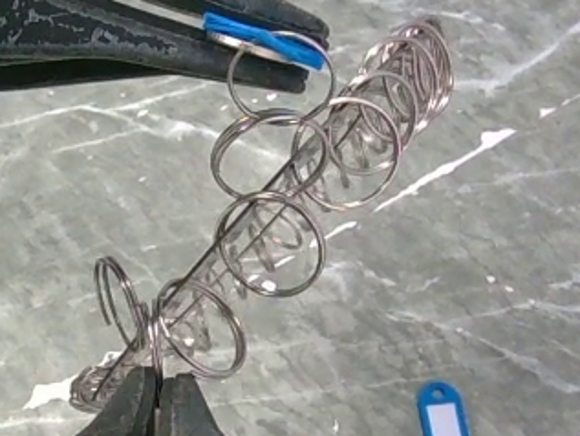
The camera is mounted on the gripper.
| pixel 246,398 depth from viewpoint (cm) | 38.0 |
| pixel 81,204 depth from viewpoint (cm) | 43.3 |
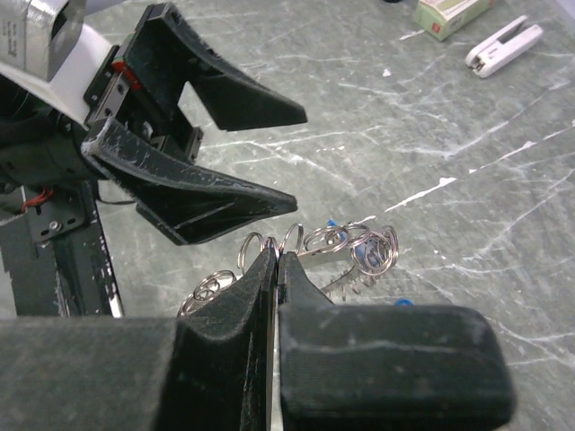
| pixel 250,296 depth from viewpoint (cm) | 9.1 |
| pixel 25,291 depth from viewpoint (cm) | 42.2 |
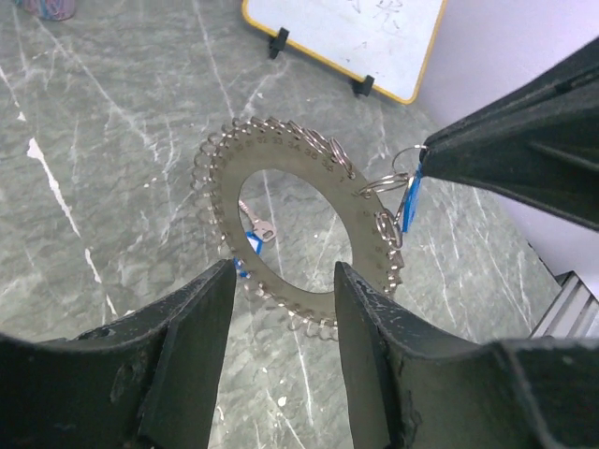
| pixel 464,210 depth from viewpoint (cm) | 56.7 |
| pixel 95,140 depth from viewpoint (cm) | 33.8 |
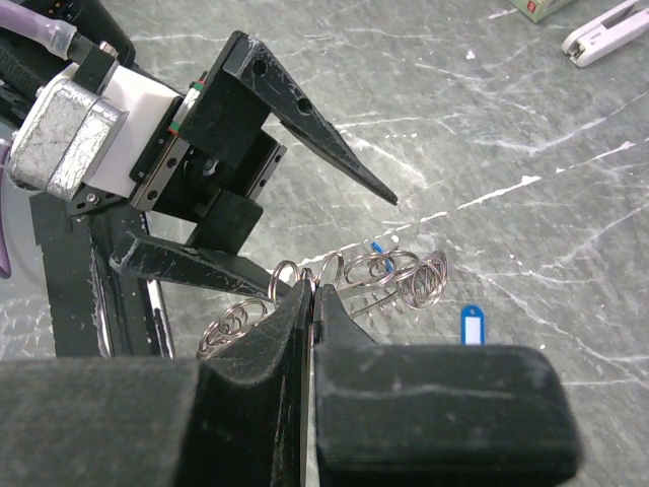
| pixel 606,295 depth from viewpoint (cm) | 39.6 |
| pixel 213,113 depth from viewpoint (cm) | 20.3 |
